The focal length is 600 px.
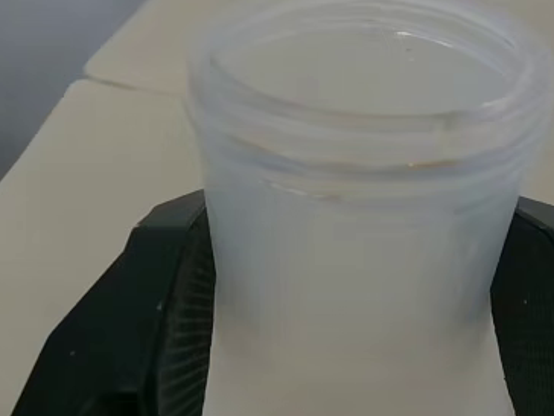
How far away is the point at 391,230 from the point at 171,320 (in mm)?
27

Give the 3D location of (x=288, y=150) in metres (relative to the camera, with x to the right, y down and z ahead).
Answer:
(0.001, -0.007, 0.068)

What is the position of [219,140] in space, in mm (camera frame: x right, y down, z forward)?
(-7, -8, 73)

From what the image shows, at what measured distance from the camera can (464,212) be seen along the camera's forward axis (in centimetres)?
7.2

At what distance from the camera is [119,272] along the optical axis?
0.069m

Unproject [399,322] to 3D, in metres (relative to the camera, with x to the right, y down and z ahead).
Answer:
(0.017, 0.015, 0.082)

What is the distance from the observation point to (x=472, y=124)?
0.072m

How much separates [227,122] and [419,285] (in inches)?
1.27

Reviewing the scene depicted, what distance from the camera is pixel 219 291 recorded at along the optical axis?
0.283 ft

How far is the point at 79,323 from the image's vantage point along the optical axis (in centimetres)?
6.5

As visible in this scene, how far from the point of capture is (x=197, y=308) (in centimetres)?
7.5

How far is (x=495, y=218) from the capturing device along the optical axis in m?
0.075

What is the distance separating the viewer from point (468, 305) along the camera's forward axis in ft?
0.275

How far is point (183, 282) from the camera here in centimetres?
6.9

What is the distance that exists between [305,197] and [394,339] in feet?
0.090

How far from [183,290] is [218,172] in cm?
1.5
